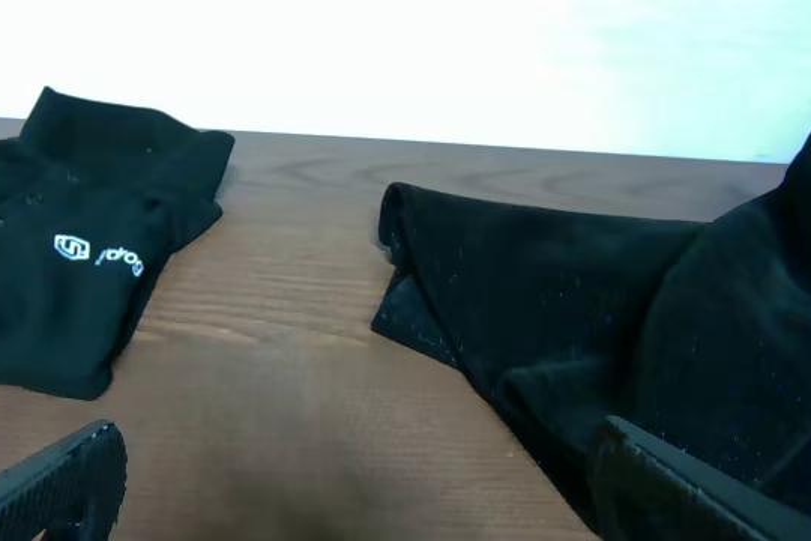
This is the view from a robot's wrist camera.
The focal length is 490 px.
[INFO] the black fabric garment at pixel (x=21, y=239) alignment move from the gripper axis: left: 0.219m, then down: 0.051m
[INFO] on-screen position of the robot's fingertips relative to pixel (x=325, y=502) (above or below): above
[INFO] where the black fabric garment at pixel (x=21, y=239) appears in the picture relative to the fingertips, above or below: above
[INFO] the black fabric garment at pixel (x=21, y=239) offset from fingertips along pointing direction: 0.229m
